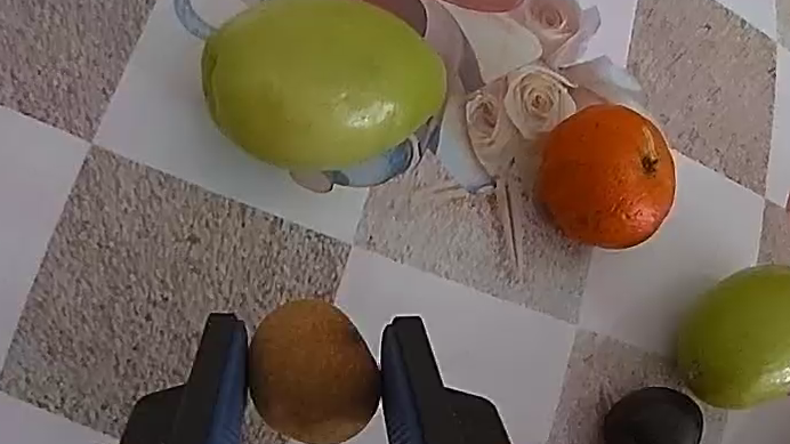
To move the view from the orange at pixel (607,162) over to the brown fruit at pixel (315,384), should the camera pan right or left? left
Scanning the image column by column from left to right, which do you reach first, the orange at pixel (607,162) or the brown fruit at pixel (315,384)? the brown fruit
